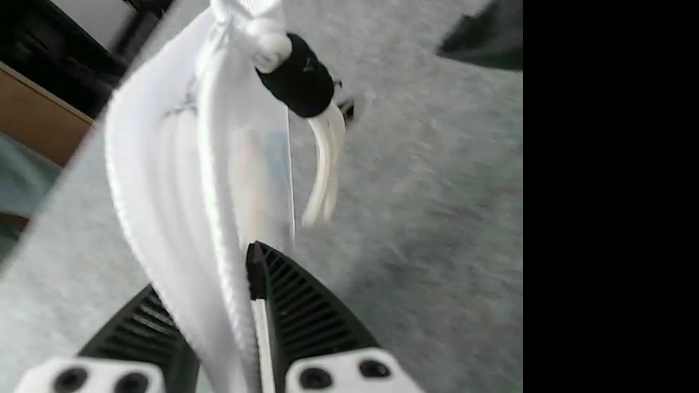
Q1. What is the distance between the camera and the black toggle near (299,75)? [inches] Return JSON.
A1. {"result_in": 4.3}

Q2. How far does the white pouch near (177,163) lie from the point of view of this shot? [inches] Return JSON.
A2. {"result_in": 3.9}

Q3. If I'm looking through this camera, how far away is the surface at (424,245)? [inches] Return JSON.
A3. {"result_in": 10.6}

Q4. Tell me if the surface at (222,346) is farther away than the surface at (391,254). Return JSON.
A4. {"result": false}

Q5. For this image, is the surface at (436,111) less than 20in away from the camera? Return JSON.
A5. {"result": true}

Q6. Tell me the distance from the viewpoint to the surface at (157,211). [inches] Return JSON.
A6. {"result_in": 3.7}

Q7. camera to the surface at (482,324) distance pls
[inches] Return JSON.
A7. {"result_in": 9.3}

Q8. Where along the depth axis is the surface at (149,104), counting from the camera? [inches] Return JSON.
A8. {"result_in": 3.9}

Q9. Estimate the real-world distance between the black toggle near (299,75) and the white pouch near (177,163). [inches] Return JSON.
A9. {"result_in": 1.7}

